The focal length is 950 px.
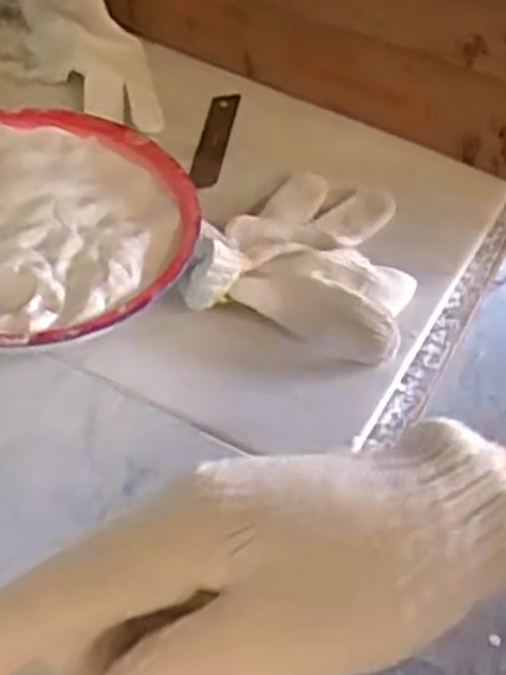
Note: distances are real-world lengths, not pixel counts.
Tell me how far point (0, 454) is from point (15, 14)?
0.396 metres

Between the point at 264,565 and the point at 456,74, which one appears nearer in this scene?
the point at 264,565

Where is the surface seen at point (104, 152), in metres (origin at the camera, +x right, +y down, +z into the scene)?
(-0.080, -0.100, 0.525)

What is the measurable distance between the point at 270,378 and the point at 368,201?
0.144 meters

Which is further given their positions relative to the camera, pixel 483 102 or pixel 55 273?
pixel 483 102

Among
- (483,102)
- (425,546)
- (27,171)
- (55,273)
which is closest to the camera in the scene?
(425,546)

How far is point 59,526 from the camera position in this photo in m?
0.418

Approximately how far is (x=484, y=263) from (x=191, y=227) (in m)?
0.186

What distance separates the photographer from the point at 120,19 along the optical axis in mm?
675

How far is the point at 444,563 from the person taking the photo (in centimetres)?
23.9

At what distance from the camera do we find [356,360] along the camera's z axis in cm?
48.6

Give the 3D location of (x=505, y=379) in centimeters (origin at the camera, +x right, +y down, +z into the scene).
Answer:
(44.2, 7.4, 165.4)

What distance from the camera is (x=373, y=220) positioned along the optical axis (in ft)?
1.808

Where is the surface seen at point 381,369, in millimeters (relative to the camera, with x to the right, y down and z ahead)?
(65, 16, 484)

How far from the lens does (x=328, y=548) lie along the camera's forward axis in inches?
9.37

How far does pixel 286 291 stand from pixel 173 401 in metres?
0.083

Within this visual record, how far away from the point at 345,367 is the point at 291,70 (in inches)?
9.04

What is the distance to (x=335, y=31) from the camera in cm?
57.9

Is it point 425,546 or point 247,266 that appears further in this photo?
point 247,266

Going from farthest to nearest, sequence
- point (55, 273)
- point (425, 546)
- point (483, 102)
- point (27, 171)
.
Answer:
point (483, 102) > point (27, 171) > point (55, 273) > point (425, 546)

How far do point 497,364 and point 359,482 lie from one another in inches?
57.44

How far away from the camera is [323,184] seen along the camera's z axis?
565 mm

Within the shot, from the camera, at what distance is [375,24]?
55.8 centimetres
